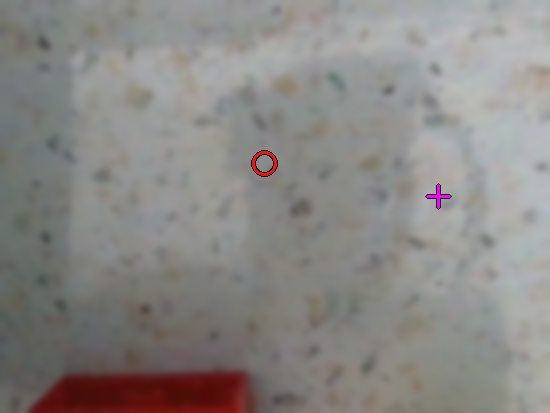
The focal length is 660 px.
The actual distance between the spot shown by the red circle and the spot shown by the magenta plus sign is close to 26 mm.
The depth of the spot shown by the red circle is 99 mm.
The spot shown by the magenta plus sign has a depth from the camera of 99 mm.
